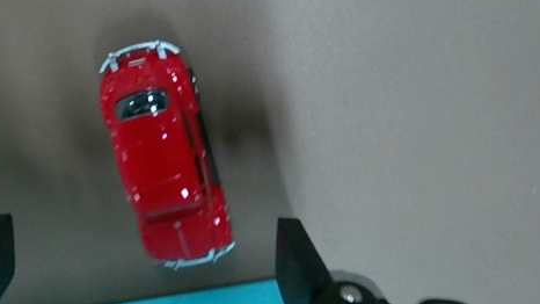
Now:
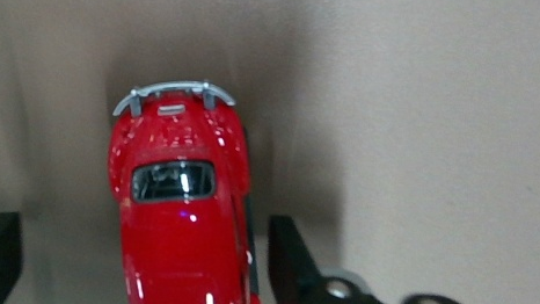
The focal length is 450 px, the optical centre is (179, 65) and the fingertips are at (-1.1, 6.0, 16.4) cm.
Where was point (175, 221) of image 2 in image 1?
[146, 130]
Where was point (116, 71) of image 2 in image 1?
[98, 43]
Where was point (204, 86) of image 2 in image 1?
[156, 43]
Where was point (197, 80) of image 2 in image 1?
[152, 40]
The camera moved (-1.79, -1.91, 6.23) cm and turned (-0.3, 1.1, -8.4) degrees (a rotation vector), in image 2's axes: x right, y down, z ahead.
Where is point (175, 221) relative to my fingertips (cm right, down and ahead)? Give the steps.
Match in image 1: (146, 130)
Lens distortion: small
Corrected for the turn = (146, 130) rotated by (0.3, -1.1, 8.4) degrees = (128, 122)
Shift in y = 122 - 221 = -99 px
Pixels from centre = 122 - 65 = 57 px
Depth = (focal length · move down - pixels from centre · move ahead) / shift = (450 · (-1.91) - 57 · 6.23) / (-99) = (-859.5 - 355.11) / (-99) = -1214.61 / (-99) = 12.3 cm
Right of the camera = (x - centre x) · depth / focal length = (175 - 179) · 12.3 / 450 = -0.1 cm
Down from the camera = (y - centre y) · depth / focal length = (221 - 65) · 12.3 / 450 = 4.3 cm
From the fingertips = (right, down, depth) - fingertips = (-0.1, 4.3, 12.3) - (-1.1, 6.0, 16.4) = (1.0, -1.7, -4.1) cm
Would closing now pinch that exact spot? no
